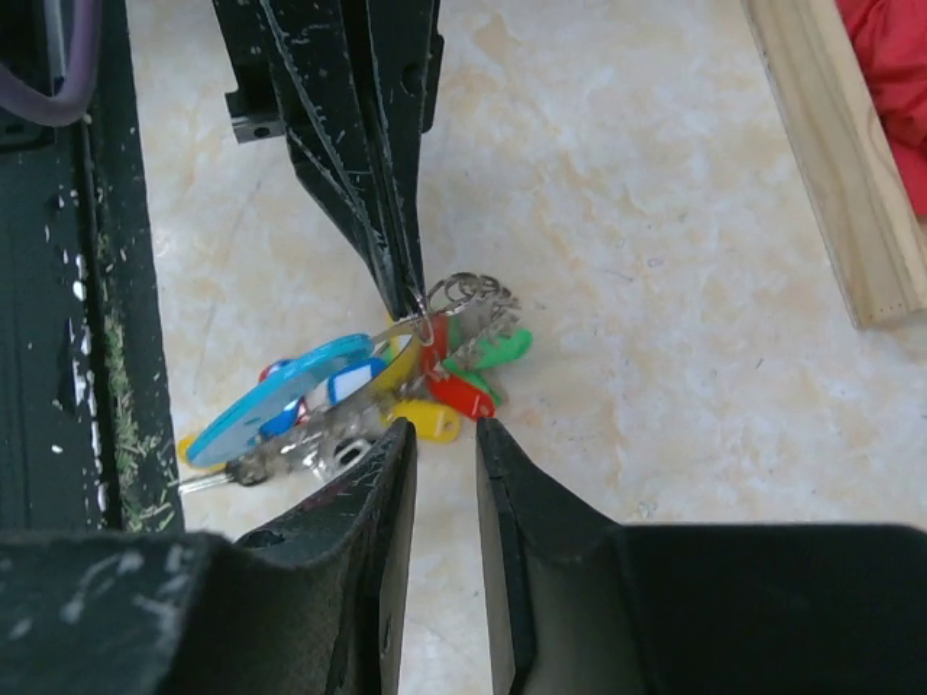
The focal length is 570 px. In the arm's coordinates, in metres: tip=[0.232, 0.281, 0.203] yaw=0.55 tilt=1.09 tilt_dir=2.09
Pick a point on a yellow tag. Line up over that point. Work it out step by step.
Yellow tag: pixel (436, 420)
Where the gripper would land: (430, 455)
Offset right in the picture ≈ 0.003 m
Offset up in the picture ≈ 0.020 m
Picture right, in the arm's axes = (cos(yaw), sin(yaw)) = (cos(0.55), sin(0.55)) = (0.853, 0.523)
Picture up, in the arm's axes = (-sin(yaw), cos(yaw)) = (-0.523, 0.853)
Move = offset right * picture right + offset up * picture up = 0.003 * (0.853, 0.523) + 0.020 * (-0.523, 0.853) = (-0.008, 0.019) m
Target = tip + move = (0.232, 0.281) + (-0.008, 0.019) = (0.224, 0.300) m
Distance to move = sqrt((-0.008)^2 + 0.019^2) = 0.021 m
Lined up before the move (within 0.02 m)? 0.021 >= 0.02, so no
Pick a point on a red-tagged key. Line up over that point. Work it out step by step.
Red-tagged key: pixel (458, 394)
Where the gripper would land: (430, 455)
Offset right in the picture ≈ 0.015 m
Offset up in the picture ≈ 0.033 m
Picture right, in the arm's axes = (cos(yaw), sin(yaw)) = (cos(0.55), sin(0.55)) = (0.853, 0.523)
Picture up, in the arm's axes = (-sin(yaw), cos(yaw)) = (-0.523, 0.853)
Move = offset right * picture right + offset up * picture up = 0.015 * (0.853, 0.523) + 0.033 * (-0.523, 0.853) = (-0.004, 0.036) m
Target = tip + move = (0.232, 0.281) + (-0.004, 0.036) = (0.228, 0.317) m
Distance to move = sqrt((-0.004)^2 + 0.036^2) = 0.036 m
Lined up before the move (within 0.02 m)? 0.036 >= 0.02, so no
